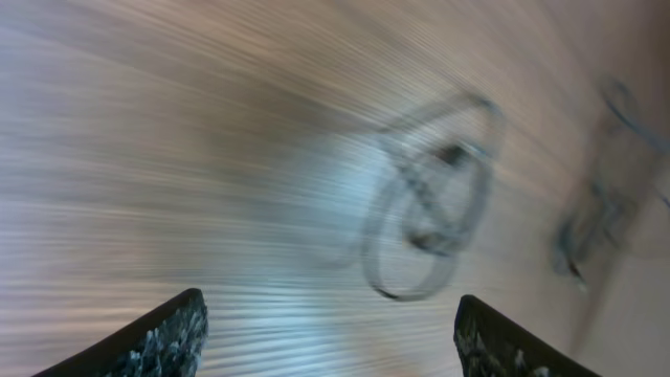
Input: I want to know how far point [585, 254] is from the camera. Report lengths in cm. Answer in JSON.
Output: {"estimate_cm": 57.7}
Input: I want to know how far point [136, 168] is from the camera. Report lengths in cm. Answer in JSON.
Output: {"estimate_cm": 15.9}
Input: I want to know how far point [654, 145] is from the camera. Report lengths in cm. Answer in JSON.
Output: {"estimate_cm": 61.2}
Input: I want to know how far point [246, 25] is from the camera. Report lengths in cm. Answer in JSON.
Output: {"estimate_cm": 16.8}
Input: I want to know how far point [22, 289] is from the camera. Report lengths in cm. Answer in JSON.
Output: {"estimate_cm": 14.8}
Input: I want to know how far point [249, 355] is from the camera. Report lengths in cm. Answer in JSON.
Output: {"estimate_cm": 23.1}
